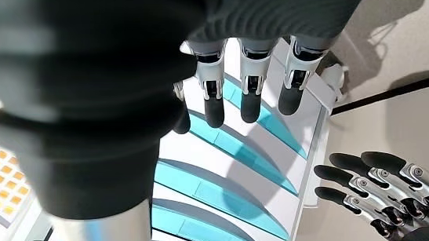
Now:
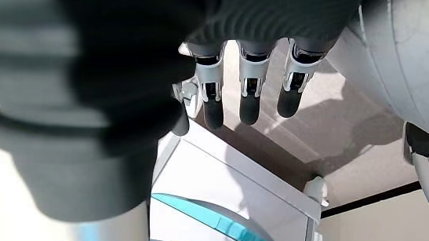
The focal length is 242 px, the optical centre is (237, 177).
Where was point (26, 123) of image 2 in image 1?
on the gripper
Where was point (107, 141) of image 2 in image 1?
on the gripper
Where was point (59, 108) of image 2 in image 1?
moved
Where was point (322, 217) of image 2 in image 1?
[329, 114]
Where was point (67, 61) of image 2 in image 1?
on the gripper
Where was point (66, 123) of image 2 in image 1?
moved
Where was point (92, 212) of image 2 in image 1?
on the gripper
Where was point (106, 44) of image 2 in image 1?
on the gripper
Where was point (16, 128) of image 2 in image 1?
on the gripper
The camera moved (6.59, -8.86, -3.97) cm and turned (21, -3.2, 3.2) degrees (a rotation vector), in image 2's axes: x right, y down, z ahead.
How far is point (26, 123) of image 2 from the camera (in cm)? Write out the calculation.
Match in image 1: it moves with the camera, so can't triangulate
Estimated depth ≈ 4.4 cm
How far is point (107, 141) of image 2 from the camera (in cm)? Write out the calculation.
Match in image 1: it moves with the camera, so can't triangulate
Estimated depth ≈ 4.8 cm
